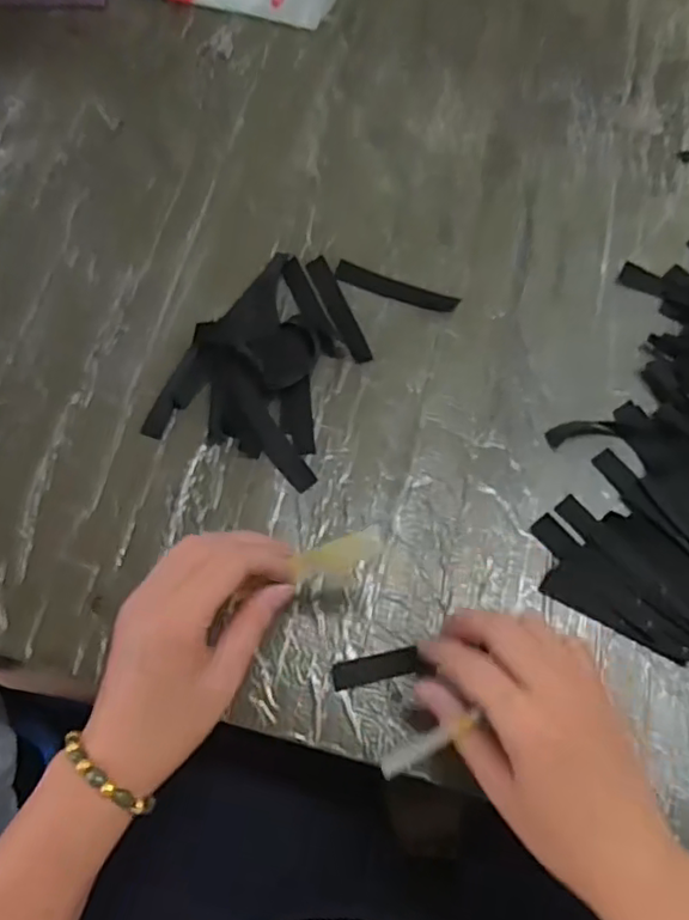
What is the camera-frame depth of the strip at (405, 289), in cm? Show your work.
Opposite edges: (335, 269), (455, 309)
Actual span across the view ≈ 9.0 cm
Apparent span = √((455 - 335)² + (309 - 269)²) = 126 px
Focal length ≈ 710 px
Depth = focal length × actual span / apparent span = 710 × 9.0 / 126 = 50.7 cm
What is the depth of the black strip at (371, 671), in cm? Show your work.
Opposite edges: (330, 679), (422, 658)
Actual span across the view ≈ 5.4 cm
Apparent span = √((422 - 330)² + (679 - 658)²) = 94 px
Depth = focal length × actual span / apparent span = 710 × 5.4 / 94 = 40.8 cm
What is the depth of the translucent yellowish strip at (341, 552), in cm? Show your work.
Opposite edges: (293, 575), (380, 544)
Actual span across the view ≈ 5.0 cm
Apparent span = √((380 - 293)² + (575 - 544)²) = 92 px
Depth = focal length × actual span / apparent span = 710 × 5.0 / 92 = 38.6 cm
